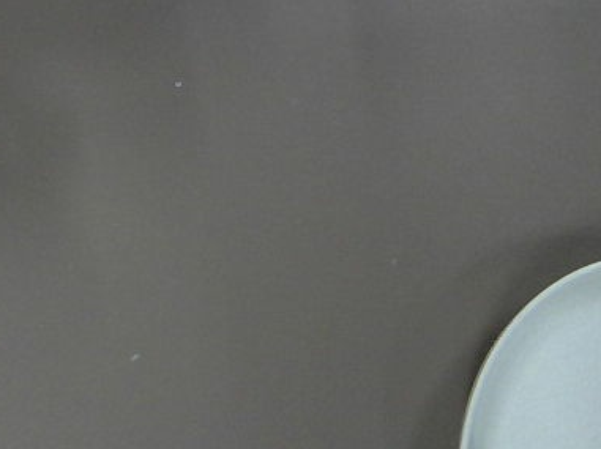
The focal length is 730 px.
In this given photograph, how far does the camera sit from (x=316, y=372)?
1.197 ft

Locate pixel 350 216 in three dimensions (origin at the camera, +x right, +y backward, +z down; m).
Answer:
(0.025, -0.370, -0.004)

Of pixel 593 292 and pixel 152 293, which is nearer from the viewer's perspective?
pixel 152 293

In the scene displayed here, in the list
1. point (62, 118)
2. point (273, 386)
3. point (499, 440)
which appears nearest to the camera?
point (62, 118)

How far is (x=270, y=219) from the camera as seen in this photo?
36.1 cm

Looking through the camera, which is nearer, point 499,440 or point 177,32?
point 177,32

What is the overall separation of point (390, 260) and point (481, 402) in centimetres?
8.3

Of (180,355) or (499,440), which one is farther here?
(499,440)

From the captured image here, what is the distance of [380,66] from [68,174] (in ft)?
0.542

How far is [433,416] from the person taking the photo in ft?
1.242

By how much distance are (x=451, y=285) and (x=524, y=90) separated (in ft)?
0.362

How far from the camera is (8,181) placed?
331 mm

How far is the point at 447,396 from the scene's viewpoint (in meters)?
0.381

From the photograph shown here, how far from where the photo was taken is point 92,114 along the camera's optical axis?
1.118 ft

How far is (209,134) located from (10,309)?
0.407 feet

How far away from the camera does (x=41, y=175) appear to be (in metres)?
0.335

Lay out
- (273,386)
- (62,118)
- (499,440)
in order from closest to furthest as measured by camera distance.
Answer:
(62,118) < (273,386) < (499,440)

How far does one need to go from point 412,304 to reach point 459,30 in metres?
0.144

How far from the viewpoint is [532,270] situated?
0.393 meters

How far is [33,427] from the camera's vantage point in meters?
0.333

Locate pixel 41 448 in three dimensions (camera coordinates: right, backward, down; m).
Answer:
(-0.118, -0.333, 0.102)

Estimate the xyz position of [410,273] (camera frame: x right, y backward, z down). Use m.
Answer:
(0.055, -0.377, 0.024)

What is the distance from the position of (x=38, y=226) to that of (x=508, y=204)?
9.30 inches
